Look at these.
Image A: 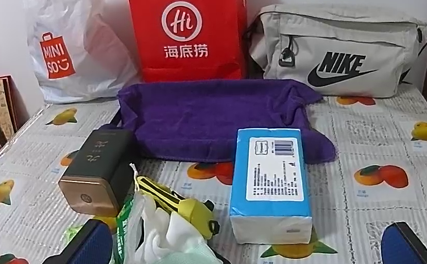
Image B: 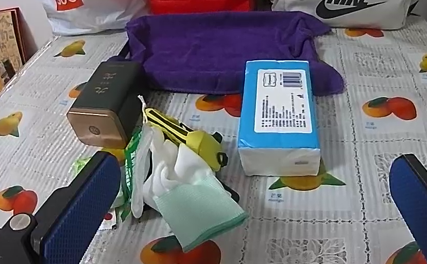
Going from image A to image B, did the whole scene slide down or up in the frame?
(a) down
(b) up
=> (b) up
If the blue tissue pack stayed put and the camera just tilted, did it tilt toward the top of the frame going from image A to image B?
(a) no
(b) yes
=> (a) no
